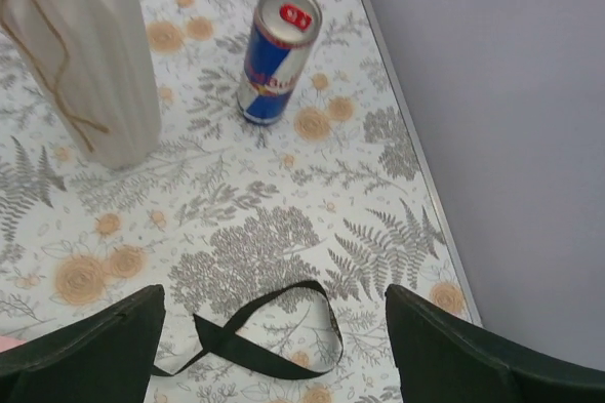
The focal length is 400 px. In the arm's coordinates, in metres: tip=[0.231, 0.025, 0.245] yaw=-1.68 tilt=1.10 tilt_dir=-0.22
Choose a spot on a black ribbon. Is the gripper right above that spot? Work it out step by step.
Black ribbon: pixel (218, 340)
Spot straight below the gripper: (225, 316)
Offset right in the image ≈ -0.006 m
Offset up in the image ≈ -0.022 m
Image right, in the arm's axes = (cos(yaw), sin(yaw)) = (cos(-1.68), sin(-1.68)) = (-0.109, -0.994)
Image up, in the arm's axes = (-sin(yaw), cos(yaw)) = (0.994, -0.109)
Move = offset right × image right + offset up × image up = -0.006 × (-0.109, -0.994) + (-0.022) × (0.994, -0.109) = (-0.021, 0.008) m
New position = tip + move = (0.231, 0.025) + (-0.021, 0.008) = (0.210, 0.033) m
Length of the move = √((-0.021)² + 0.008²) = 0.022 m
Lined up (within 0.02 m)? 0.022 ≥ 0.02, so no
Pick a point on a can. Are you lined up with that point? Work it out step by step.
Can: pixel (287, 23)
Spot straight below the gripper: (225, 316)
Offset right in the image ≈ 0.030 m
Offset up in the image ≈ 0.212 m
Image right, in the arm's axes = (cos(yaw), sin(yaw)) = (cos(-1.68), sin(-1.68)) = (-0.109, -0.994)
Image up, in the arm's axes = (-sin(yaw), cos(yaw)) = (0.994, -0.109)
Move = offset right × image right + offset up × image up = 0.030 × (-0.109, -0.994) + 0.212 × (0.994, -0.109) = (0.207, -0.053) m
New position = tip + move = (0.231, 0.025) + (0.207, -0.053) = (0.438, -0.028) m
Length of the move = √(0.207² + (-0.053)²) = 0.214 m
Lined up (within 0.02 m)? 0.214 ≥ 0.02, so no
